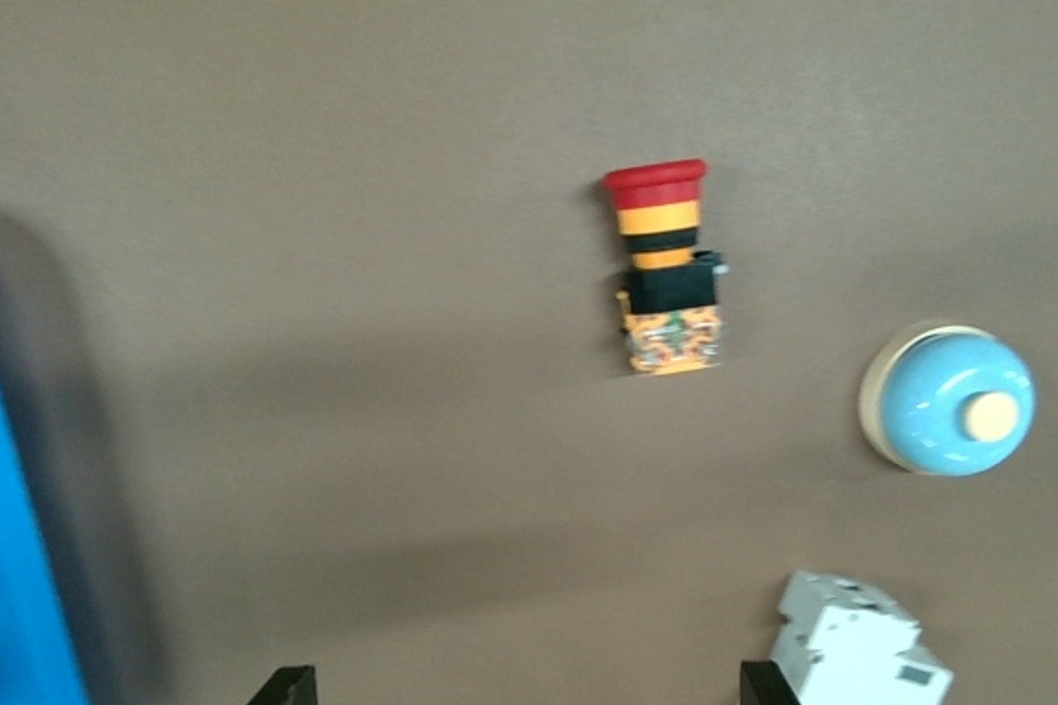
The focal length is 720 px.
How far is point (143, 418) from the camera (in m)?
0.288
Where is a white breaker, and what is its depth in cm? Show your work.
Location: (871, 689)
Edges: (774, 646), (950, 686)
Span in the image = √((950 - 774)² + (686 - 646)²) = 180 px
Actual span ≈ 7.3 cm
Distance = focal length · actual span / span in the image = 720 · 7.3 / 180 = 29.2 cm
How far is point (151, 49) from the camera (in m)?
0.260
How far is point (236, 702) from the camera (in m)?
0.317
